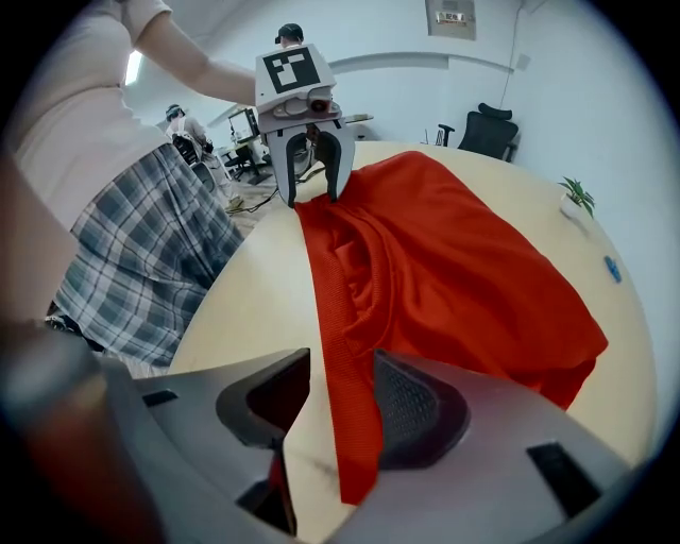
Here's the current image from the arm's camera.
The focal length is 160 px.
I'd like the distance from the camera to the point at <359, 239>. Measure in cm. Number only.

17.2

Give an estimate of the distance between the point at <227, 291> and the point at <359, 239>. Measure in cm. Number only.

17.3

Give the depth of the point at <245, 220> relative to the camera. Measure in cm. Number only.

174.4

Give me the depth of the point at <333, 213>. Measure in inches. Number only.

8.0

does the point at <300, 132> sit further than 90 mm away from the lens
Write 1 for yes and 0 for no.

1

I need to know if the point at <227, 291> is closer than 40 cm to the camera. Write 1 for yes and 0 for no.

1

